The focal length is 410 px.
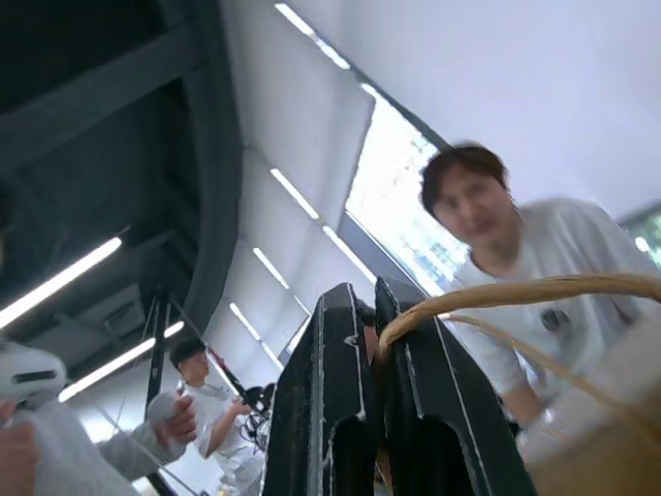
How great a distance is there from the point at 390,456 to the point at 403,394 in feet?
0.040

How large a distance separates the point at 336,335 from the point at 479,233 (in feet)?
2.728

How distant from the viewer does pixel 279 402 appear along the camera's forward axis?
0.208 ft

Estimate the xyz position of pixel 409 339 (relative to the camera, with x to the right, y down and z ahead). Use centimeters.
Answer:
(1.4, 1.6, 7.0)

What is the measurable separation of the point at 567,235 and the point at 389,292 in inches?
33.59

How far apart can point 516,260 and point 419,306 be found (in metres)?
0.863

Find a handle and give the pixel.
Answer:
[485,295]

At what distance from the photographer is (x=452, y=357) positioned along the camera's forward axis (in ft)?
0.221

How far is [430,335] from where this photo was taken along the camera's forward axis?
0.232ft

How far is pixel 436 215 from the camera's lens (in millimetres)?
895

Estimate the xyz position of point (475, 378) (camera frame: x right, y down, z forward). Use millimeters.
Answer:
(24, 21, 65)

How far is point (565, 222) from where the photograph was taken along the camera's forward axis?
803 millimetres

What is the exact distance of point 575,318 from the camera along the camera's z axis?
75.7 centimetres

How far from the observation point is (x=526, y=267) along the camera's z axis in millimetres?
833

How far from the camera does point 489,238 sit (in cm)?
83.8
